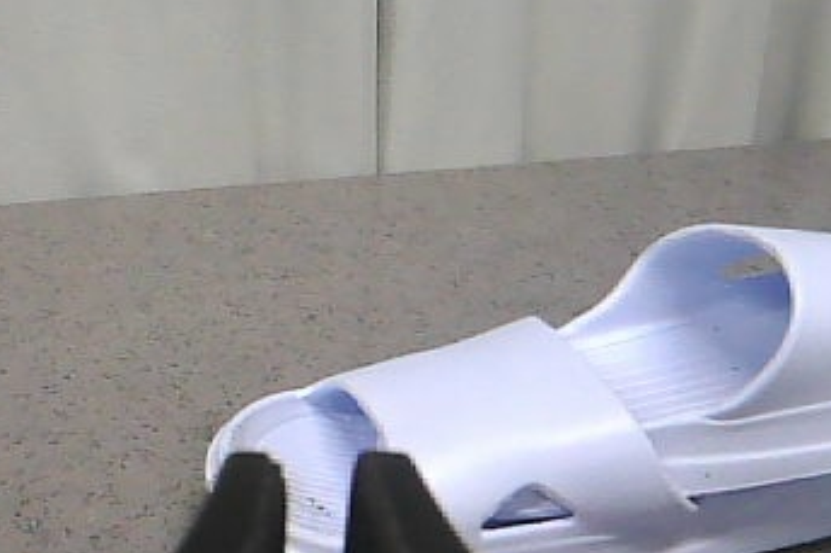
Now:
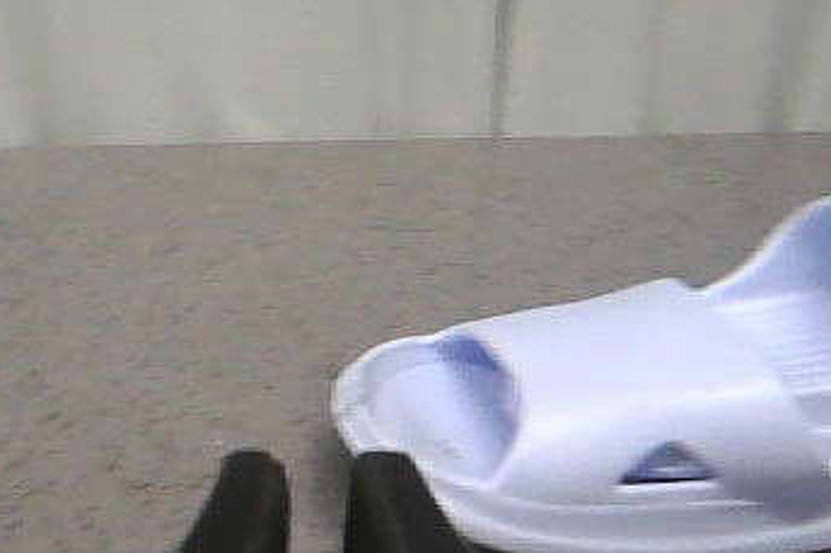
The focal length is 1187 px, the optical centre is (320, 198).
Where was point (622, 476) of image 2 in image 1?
[485, 521]
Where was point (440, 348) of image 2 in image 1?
[313, 402]
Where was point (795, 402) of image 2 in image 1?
[647, 435]
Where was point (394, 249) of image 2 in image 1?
[276, 298]
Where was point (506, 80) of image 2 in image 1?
[383, 118]
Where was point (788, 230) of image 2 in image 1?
[644, 263]
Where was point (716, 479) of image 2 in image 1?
[575, 516]
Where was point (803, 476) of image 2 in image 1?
[656, 507]
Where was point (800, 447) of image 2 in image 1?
[653, 480]
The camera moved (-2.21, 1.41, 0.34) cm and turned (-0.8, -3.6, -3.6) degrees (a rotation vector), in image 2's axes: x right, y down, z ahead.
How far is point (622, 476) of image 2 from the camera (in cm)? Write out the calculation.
Match in image 1: (485, 521)
Lens distortion: small
Without the rotation = (485, 521) rotated by (0.8, 3.6, 3.6) degrees = (541, 519)
Parallax in x = 541 - 622 = -81 px
Pixels from centre = 541 - 320 = 221 px
Depth = (focal length * move right - pixels from centre * move ahead) / parallax = (1187 * (-2.21) - 221 * 0.34) / (-81) = (-2623.27 - 75.14) / (-81) = -2698.41 / (-81) = 33.3 cm
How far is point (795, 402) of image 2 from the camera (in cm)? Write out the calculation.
Match in image 1: (647, 435)
Lens distortion: small
Without the rotation = (647, 435) rotated by (0.8, 3.6, 3.6) degrees = (712, 445)
Parallax in x = 712 - 795 = -83 px
Pixels from centre = 712 - 320 = 392 px
Depth = (focal length * move right - pixels from centre * move ahead) / parallax = (1187 * (-2.21) - 392 * 0.34) / (-83) = (-2623.27 - 133.28) / (-83) = -2756.55 / (-83) = 33.2 cm
